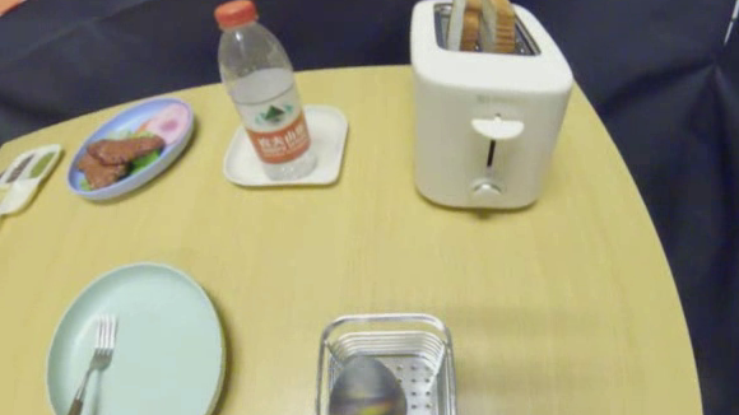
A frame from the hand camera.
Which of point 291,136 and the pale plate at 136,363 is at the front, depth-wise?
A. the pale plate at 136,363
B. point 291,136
A

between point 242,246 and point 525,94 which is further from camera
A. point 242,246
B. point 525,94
A

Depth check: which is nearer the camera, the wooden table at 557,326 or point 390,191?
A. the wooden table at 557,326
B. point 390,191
A

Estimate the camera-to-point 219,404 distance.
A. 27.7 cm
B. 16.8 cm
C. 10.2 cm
A

